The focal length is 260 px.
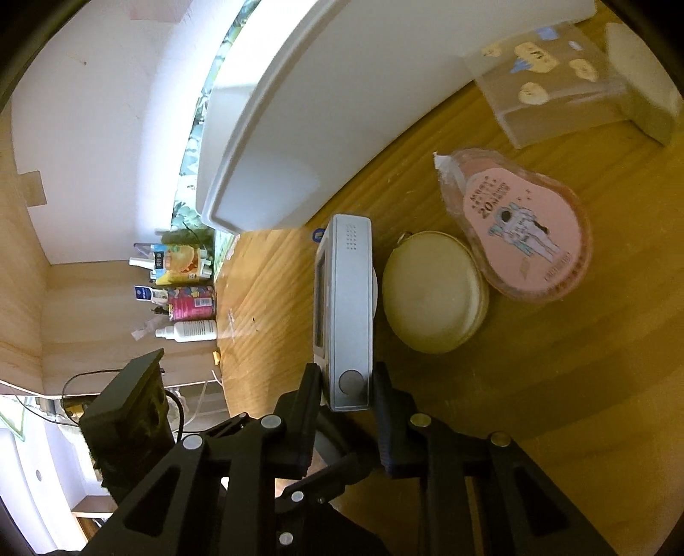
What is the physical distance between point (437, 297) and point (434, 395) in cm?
5.4

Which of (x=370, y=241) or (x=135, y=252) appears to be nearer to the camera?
(x=370, y=241)

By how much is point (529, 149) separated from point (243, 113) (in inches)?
4.74

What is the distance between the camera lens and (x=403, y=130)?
120mm

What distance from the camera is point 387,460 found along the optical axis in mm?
65

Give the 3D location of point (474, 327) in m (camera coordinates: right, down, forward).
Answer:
(0.050, 0.010, 0.095)

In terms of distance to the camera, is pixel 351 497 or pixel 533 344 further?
pixel 351 497

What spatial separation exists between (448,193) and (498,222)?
26mm

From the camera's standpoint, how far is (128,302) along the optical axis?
1.387 feet

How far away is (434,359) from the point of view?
0.401ft

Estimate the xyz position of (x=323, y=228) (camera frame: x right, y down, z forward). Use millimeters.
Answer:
(-17, -55, 189)

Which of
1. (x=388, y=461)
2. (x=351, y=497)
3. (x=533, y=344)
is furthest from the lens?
(x=351, y=497)

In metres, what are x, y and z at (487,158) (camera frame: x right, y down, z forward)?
(0.054, -0.055, 0.078)

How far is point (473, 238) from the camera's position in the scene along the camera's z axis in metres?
0.089

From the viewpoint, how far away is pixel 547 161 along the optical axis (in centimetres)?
7.1

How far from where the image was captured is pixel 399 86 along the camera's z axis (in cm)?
8.8

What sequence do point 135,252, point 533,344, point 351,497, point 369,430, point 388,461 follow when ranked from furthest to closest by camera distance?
point 135,252, point 351,497, point 369,430, point 533,344, point 388,461

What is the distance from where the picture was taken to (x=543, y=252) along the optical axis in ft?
0.220

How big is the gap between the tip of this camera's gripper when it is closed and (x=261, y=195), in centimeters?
11.6

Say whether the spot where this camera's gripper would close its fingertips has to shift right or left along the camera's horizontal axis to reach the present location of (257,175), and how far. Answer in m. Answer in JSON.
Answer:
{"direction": "left", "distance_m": 0.050}

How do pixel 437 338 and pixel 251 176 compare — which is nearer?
pixel 437 338

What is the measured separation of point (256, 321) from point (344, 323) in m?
0.229

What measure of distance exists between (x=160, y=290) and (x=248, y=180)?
432 millimetres

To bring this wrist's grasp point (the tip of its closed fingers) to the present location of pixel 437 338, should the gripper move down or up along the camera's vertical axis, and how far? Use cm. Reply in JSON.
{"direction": "up", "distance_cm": 2.2}

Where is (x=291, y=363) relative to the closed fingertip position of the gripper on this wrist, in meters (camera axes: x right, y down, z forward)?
(-0.052, 0.020, 0.109)

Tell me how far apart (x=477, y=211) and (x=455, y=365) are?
2.72 inches

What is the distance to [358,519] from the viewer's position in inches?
6.78
